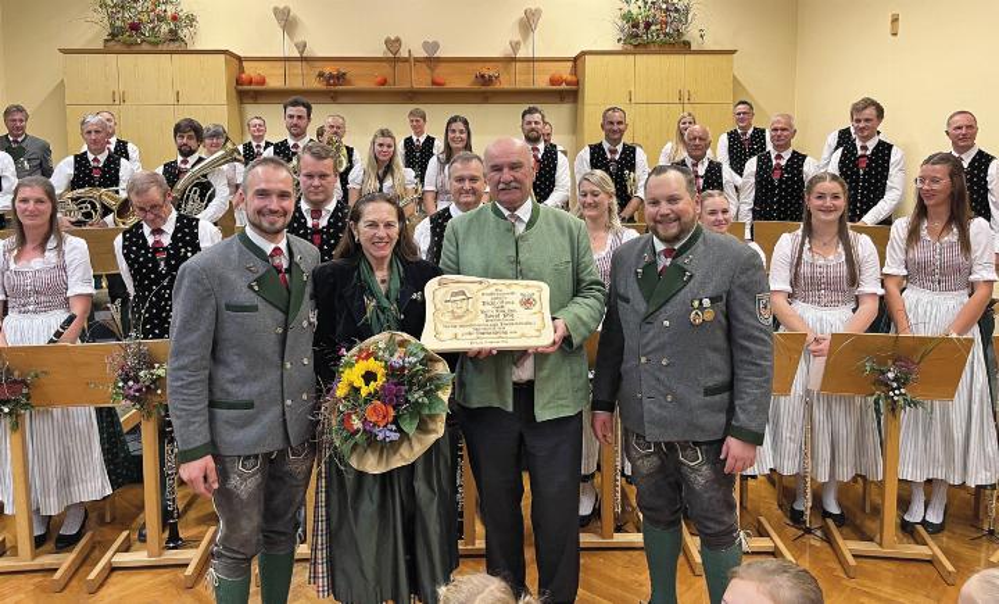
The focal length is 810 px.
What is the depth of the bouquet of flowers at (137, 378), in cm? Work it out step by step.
Endpoints: (142, 340), (142, 416)
Real size ≈ 34.5 cm
Size in the image = 416 - 340 = 76 px
Distance from the camera = focal length · real size / size in the image = 810 · 34.5 / 76 = 367.7 cm
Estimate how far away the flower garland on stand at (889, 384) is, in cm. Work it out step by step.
Endpoints: (863, 371), (917, 371)
Real size ≈ 24.7 cm
Size in the image = 917 - 863 = 54 px
Distance from the camera = focal length · real size / size in the image = 810 · 24.7 / 54 = 370.5 cm
